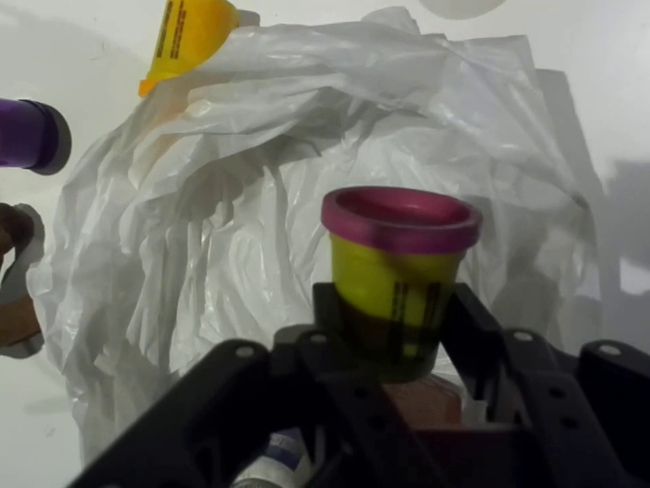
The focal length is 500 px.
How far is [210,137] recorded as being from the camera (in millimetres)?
230

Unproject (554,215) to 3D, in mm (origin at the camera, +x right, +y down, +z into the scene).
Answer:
(95, -12, 212)

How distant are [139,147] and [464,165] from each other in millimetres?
157

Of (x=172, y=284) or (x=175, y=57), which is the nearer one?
(x=175, y=57)

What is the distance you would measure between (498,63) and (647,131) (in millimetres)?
101

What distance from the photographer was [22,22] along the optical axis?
31.8 cm

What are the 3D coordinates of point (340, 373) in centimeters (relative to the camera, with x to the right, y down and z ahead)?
(0.3, 2.7, 10.5)

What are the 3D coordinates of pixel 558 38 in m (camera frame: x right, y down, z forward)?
(0.110, -0.097, 0.241)

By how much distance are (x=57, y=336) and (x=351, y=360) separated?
0.215m

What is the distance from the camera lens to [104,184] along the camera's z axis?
251mm

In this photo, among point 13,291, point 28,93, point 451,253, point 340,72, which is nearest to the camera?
point 451,253

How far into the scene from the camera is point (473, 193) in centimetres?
24.0

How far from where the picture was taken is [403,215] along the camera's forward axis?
174mm

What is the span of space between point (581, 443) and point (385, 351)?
76mm

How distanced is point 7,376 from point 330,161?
0.996ft

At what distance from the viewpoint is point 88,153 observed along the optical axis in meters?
0.239

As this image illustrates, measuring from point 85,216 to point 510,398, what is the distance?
227mm

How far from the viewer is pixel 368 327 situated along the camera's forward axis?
154mm

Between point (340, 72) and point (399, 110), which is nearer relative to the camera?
point (340, 72)

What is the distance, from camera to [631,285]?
249 millimetres

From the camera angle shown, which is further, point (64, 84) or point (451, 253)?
point (64, 84)

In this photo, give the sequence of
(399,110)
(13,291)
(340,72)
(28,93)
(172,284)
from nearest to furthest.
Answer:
1. (340,72)
2. (399,110)
3. (172,284)
4. (28,93)
5. (13,291)

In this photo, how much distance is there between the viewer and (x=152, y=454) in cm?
8.5
